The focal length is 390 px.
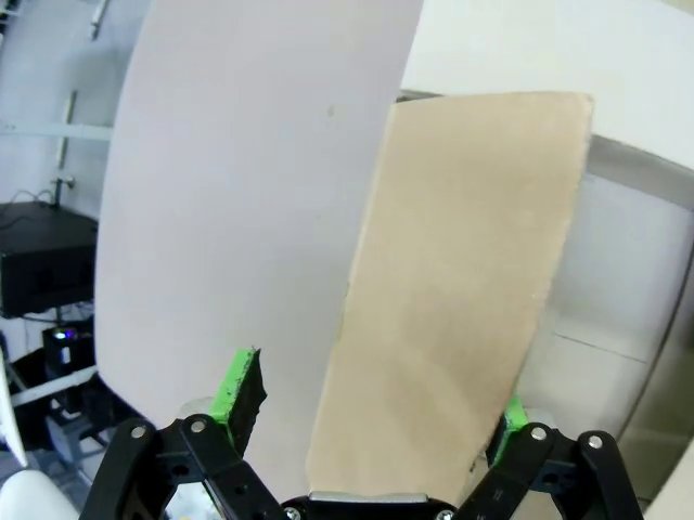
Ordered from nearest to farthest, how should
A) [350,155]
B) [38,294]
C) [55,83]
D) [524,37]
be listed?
[524,37], [350,155], [38,294], [55,83]

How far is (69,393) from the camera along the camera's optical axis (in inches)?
56.76

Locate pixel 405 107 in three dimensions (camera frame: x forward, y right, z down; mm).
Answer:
(188, 29, -80)

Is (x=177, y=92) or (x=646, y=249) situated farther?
(x=177, y=92)

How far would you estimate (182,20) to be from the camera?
1.218ft

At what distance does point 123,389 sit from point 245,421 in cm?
48.6

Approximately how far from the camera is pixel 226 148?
0.362 metres

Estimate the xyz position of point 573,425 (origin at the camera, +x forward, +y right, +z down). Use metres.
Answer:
(0.262, 0.181, 0.128)

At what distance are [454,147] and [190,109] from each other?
0.325 metres

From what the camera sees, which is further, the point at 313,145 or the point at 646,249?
the point at 313,145

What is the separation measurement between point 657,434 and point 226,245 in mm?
432

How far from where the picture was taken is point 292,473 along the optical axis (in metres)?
0.381

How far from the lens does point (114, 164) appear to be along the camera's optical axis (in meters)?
0.437

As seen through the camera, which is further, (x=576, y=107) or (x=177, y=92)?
(x=177, y=92)

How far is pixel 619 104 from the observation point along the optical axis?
0.478 ft

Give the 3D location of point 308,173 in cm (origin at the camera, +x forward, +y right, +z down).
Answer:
(33.0, -3.4, -7.9)

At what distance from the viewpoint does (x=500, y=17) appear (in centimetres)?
16.3

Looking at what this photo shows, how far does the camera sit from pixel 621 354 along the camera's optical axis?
242mm

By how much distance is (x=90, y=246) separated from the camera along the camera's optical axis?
1.392 m

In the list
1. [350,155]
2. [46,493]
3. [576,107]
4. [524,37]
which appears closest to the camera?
[576,107]

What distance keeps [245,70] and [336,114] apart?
11.4 cm

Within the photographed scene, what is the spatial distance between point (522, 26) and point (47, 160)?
292.3cm

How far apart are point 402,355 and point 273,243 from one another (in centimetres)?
20.4
